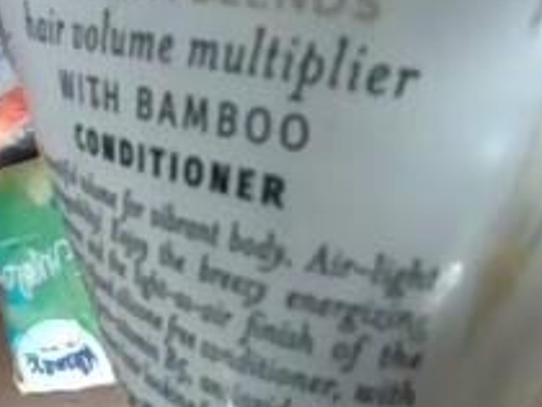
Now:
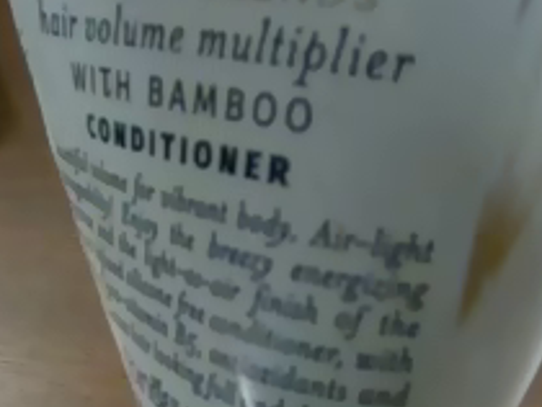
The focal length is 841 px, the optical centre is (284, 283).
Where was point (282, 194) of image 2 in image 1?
moved
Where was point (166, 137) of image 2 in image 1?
moved
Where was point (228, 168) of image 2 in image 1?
moved
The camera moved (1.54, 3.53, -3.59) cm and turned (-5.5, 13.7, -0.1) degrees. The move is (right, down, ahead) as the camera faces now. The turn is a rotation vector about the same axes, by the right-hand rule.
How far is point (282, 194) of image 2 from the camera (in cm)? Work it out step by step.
Same point in image 1: it moved, so can't triangulate
Estimated depth ≈ 5.5 cm
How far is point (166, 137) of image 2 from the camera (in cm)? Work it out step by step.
Same point in image 1: it moved, so can't triangulate
Estimated depth ≈ 5.7 cm
